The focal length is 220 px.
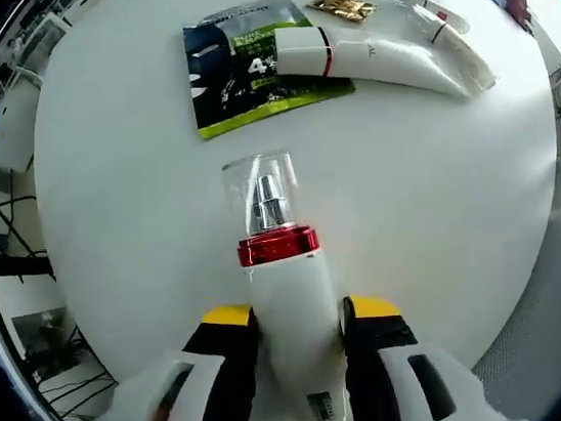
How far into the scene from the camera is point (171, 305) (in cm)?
12.9

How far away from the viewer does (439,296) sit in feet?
0.387

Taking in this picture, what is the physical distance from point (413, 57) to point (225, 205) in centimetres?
17.9

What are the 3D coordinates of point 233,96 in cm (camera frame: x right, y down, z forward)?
(-3.5, -8.2, 13.9)

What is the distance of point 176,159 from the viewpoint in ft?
0.455

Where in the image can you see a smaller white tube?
(447, 28)

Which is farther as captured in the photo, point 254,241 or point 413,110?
point 413,110

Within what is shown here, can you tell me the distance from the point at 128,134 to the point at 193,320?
15.7cm

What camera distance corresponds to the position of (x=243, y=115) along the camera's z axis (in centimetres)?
13.8

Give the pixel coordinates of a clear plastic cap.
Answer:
(259, 197)

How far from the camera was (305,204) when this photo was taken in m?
0.130

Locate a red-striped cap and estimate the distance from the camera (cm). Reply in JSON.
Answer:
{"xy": [302, 51], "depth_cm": 11.2}

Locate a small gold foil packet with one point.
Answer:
[341, 4]

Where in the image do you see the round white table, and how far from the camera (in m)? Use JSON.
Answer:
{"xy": [440, 191], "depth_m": 0.126}

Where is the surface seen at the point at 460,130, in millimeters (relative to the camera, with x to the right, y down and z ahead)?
(154, -67, 129)

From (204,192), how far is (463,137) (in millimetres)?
211

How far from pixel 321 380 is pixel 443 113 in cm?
21.1

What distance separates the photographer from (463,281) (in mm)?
117

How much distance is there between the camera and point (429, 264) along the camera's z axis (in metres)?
0.121

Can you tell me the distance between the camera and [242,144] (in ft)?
0.448
